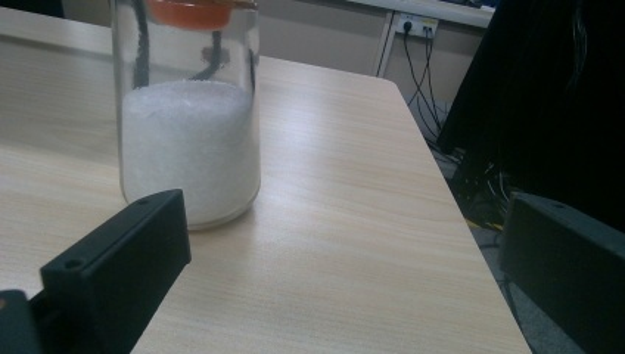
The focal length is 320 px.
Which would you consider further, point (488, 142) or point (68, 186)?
point (488, 142)

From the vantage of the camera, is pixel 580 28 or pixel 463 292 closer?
pixel 463 292

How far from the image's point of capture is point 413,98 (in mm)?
1585

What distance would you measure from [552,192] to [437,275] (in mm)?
1405

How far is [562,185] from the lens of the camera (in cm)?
123.3

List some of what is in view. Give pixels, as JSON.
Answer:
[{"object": "orange inner cap", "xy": [190, 14]}]

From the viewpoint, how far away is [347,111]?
0.362 metres

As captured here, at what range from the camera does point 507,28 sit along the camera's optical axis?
1173mm

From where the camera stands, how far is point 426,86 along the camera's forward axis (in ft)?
5.085

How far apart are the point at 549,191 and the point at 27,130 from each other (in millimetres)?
1571

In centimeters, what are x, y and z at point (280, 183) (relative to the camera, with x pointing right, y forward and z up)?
(-2.3, 23.2, -0.5)

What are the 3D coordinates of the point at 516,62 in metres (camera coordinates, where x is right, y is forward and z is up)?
(0.737, 1.149, 0.412)

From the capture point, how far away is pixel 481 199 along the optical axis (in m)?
1.496

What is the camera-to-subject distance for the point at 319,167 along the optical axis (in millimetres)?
258

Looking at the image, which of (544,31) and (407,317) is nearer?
(407,317)

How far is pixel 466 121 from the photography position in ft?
4.361

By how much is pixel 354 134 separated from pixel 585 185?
1.273m

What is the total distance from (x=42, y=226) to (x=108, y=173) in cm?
5.6
